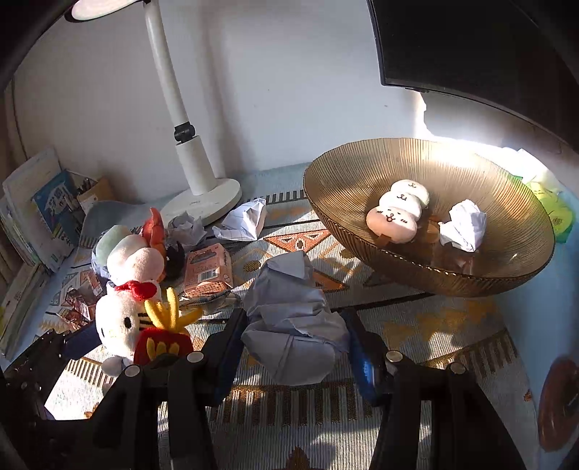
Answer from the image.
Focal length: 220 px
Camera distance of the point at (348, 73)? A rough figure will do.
The camera is separated from the point at (348, 73) by 27 centimetres.
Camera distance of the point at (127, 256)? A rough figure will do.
The camera is separated from the point at (127, 256) by 17 centimetres.
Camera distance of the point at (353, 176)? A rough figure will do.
The camera is separated from the point at (353, 176) by 27 centimetres.
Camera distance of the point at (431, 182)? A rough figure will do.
The camera is separated from the point at (431, 182) by 26 centimetres.
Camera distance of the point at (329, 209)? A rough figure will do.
The camera is separated from the point at (329, 209) by 22 centimetres.
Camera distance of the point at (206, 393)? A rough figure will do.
The camera is separated from the point at (206, 393) by 6 centimetres.
